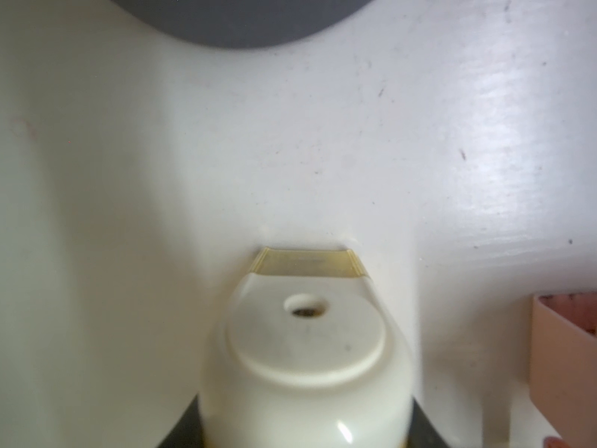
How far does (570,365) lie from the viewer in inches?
3.61

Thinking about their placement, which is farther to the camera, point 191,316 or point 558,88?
point 191,316

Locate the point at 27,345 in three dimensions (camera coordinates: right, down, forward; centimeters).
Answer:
(-16.0, 6.7, 15.1)

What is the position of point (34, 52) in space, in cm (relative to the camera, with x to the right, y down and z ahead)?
(-12.1, -7.4, 11.8)

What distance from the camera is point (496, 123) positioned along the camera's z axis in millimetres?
98

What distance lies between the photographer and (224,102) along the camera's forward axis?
0.361ft

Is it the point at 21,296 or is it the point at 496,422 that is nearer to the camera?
the point at 496,422

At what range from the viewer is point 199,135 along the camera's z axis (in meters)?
0.115

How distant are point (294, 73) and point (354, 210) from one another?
0.196 ft

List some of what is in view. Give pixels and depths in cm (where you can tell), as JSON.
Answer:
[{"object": "tray", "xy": [245, 18], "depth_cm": 10.0}, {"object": "yellow sharpener", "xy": [307, 369]}]

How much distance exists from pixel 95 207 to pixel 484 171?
0.183 metres

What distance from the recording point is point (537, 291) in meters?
0.109

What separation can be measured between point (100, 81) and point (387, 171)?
0.444ft

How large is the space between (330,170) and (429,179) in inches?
1.66

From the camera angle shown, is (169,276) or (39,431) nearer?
(169,276)

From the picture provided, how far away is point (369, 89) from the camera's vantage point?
0.334 ft

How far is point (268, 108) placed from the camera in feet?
0.355

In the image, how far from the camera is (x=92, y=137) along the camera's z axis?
0.401 feet
